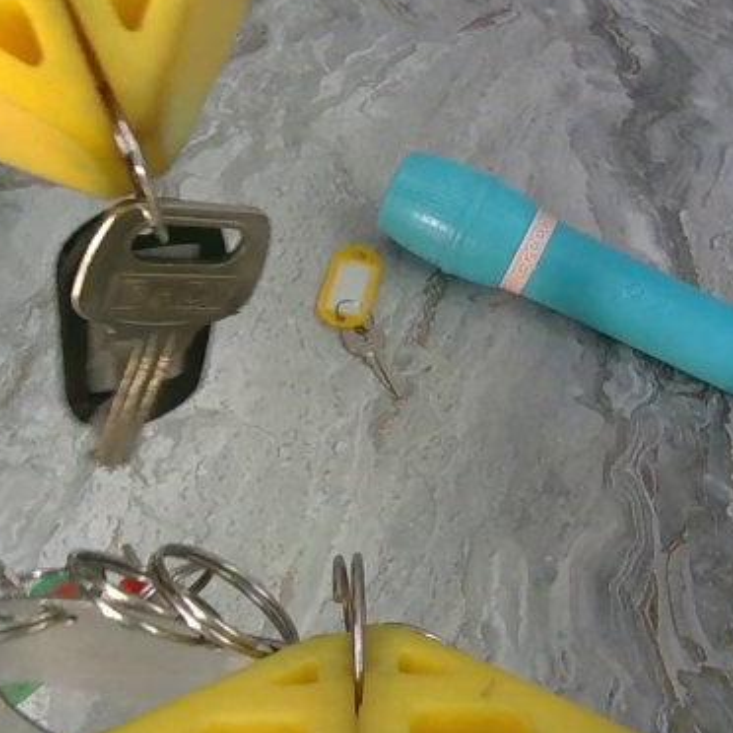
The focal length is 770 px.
Pulling the keys at (160, 290) toward the side edge of the photo it's closest to: left or right?
Answer:
Left.
Would moving the teal tube rightward in the camera view bring it horizontally closer to the keys at (160, 290)?
Answer:
No.
With the photo rotated by one half turn, is the yellow tag at (347, 286) to the right or left of the teal tube?
Answer:
Right.
If the camera's far clipping plane were pulled steadily inward, which of the yellow tag at (347, 286) or the keys at (160, 290) would get clipped first?
Answer:
The yellow tag.
